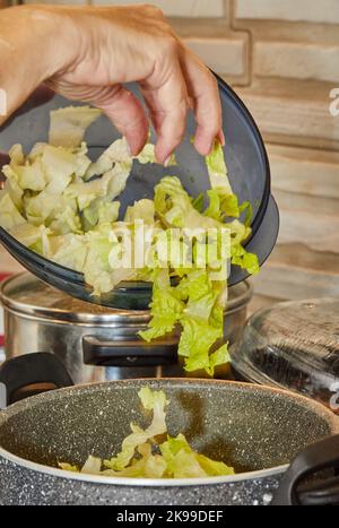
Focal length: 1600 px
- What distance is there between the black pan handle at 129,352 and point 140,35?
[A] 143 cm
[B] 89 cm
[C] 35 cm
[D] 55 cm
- C
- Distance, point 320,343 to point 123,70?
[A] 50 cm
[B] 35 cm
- B
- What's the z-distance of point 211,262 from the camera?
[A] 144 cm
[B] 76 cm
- A
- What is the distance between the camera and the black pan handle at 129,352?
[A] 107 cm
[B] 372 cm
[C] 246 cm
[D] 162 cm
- D
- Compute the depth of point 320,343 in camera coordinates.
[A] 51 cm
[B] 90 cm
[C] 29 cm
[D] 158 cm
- D
